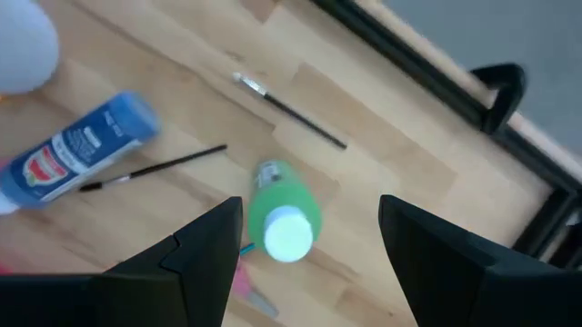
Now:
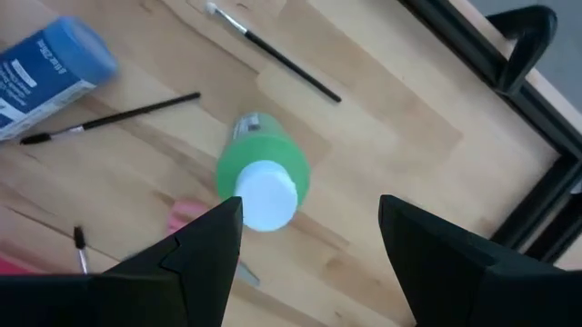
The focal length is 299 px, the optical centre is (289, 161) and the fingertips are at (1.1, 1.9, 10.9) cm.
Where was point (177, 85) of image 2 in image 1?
[208, 139]
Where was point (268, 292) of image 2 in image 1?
[285, 322]
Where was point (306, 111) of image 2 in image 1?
[316, 157]
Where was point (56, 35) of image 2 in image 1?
[119, 107]
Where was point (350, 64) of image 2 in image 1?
[353, 116]
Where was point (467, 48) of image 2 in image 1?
[454, 100]
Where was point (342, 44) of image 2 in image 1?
[345, 99]
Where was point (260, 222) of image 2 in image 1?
[279, 256]
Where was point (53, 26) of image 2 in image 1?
[116, 100]
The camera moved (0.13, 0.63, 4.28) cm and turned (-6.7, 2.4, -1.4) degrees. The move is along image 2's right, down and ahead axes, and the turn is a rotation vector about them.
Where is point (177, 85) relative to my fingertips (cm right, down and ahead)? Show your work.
Match in image 1: (208, 139)
Lens distortion: small
Without the rotation = (208, 139) rotated by (6.7, -2.4, 1.4) degrees = (194, 101)
Disparity in x = 194 - 177 = 17 px
Pixels from centre = 194 - 289 = -95 px
Depth = (focal length · move right - pixels from centre · move ahead) / disparity = (299 · 0.13 - (-95) · 4.28) / 17 = (38.87 - (-406.6)) / 17 = 445.47 / 17 = 26.2 cm
Right of the camera = (x - centre x) · depth / focal length = (177 - 289) · 26.2 / 299 = -9.8 cm
Down from the camera = (y - centre y) · depth / focal length = (85 - 161) · 26.2 / 299 = -6.7 cm
From the fingertips = (right, down, depth) - fingertips = (-9.8, -6.7, 26.2) - (1.1, 1.9, 10.9) = (-10.9, -8.6, 15.3) cm
Between the fingers? no
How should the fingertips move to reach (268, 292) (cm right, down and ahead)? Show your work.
Match in image 1: (285, 322)
Lens distortion: small, but the point shifts too little to triangulate reliably
Estimated depth ≈ 32.7 cm
Right of the camera = (x - centre x) · depth / focal length = (268 - 289) · 32.7 / 299 = -2.3 cm
Down from the camera = (y - centre y) · depth / focal length = (292 - 161) · 32.7 / 299 = 14.3 cm
From the fingertips = (right, down, depth) - fingertips = (-2.3, 14.3, 32.7) - (1.1, 1.9, 10.9) = (-3.4, 12.4, 21.8) cm
Between the fingers? no
